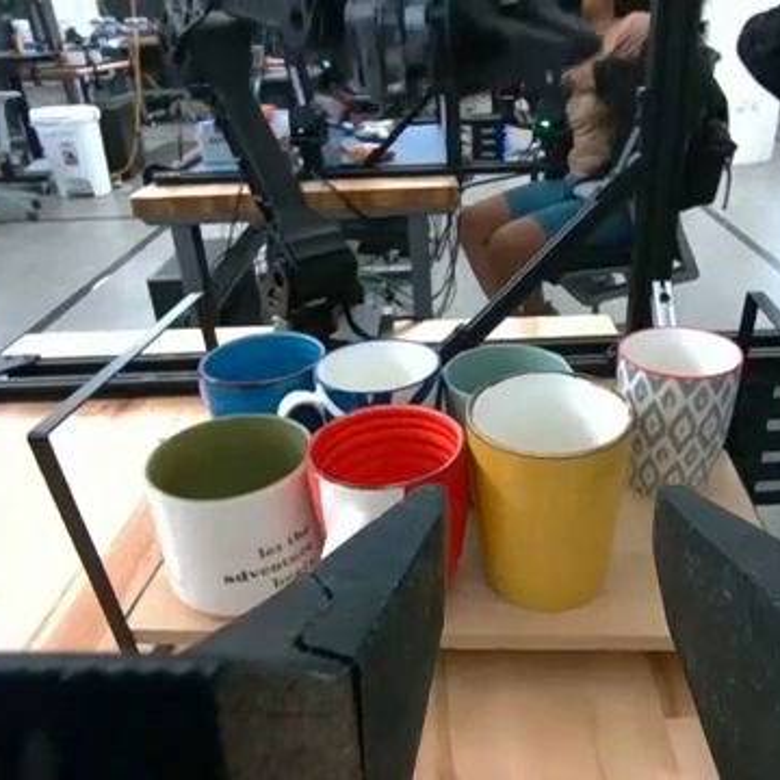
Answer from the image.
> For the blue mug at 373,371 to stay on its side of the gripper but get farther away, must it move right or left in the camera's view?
Left.
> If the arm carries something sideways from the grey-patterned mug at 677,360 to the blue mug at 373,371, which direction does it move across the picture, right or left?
Left.
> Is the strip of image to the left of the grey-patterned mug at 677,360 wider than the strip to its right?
Yes.
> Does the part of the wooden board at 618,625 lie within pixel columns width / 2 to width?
Yes.
